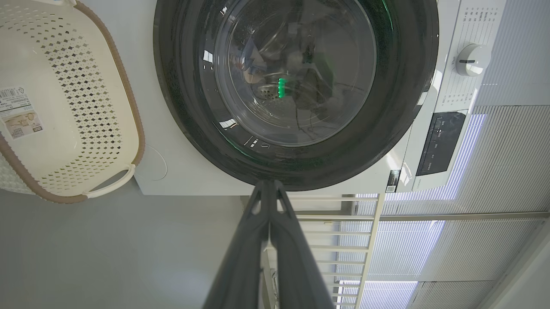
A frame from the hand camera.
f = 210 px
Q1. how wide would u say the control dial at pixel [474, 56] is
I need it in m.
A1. 0.048 meters

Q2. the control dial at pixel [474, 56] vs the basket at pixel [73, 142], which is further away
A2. the basket

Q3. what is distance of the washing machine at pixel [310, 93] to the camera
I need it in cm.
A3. 39.9 centimeters

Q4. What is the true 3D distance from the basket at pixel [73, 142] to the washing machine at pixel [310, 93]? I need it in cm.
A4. 46.9 centimeters

